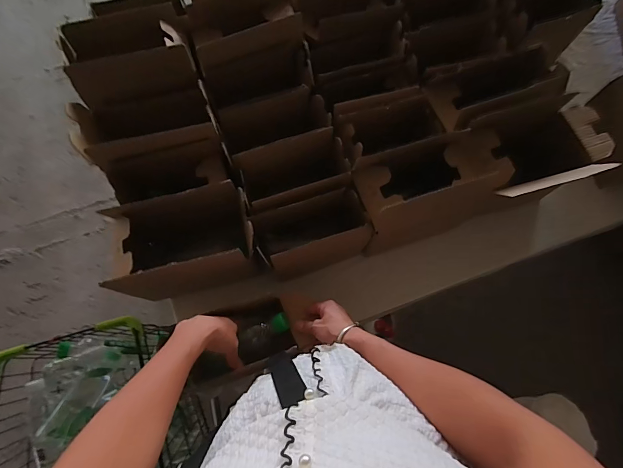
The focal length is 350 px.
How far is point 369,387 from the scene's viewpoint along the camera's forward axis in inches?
15.10

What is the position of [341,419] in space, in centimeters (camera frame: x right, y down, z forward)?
(2.6, 15.7, 29.6)

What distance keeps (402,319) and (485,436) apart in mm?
1134

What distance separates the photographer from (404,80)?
74.4 cm

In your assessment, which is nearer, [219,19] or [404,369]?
[404,369]

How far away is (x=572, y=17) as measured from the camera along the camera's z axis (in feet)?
2.522

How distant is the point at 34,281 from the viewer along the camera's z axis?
1.556 meters

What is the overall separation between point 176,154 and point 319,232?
33.2cm

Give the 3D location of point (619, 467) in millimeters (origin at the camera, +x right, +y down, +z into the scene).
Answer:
(1185, 897, 1340)

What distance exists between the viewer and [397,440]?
0.268 m

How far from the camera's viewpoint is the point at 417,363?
41.4 cm

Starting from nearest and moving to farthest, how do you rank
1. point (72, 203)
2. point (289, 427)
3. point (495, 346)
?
point (289, 427) → point (495, 346) → point (72, 203)

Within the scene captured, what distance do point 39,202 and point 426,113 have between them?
1.765 m

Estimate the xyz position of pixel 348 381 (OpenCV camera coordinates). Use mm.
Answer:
(41, 163, 386)

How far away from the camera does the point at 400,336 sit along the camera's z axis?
144.9 cm

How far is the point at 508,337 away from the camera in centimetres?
139.2

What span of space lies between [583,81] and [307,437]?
120.5 centimetres

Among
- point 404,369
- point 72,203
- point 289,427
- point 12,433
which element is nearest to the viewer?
point 289,427

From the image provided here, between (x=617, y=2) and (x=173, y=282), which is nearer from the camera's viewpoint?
(x=173, y=282)

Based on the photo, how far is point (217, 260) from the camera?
2.024 ft

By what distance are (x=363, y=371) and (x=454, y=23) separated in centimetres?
75.0

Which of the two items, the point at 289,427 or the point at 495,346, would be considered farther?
the point at 495,346

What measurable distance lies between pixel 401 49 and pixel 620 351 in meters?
1.492
